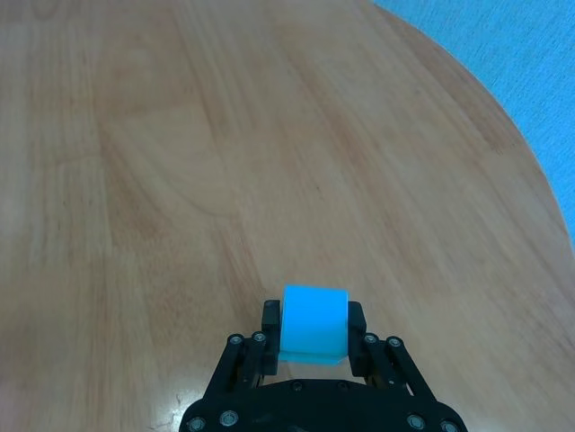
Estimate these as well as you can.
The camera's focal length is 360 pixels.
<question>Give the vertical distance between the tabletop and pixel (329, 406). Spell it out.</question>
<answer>Eight centimetres</answer>
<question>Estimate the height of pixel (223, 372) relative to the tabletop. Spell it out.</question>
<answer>Six centimetres</answer>
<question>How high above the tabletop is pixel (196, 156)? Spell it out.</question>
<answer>Zero centimetres</answer>
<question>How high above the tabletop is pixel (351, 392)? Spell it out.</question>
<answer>Eight centimetres</answer>
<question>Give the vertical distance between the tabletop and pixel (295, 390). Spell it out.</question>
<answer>Eight centimetres</answer>
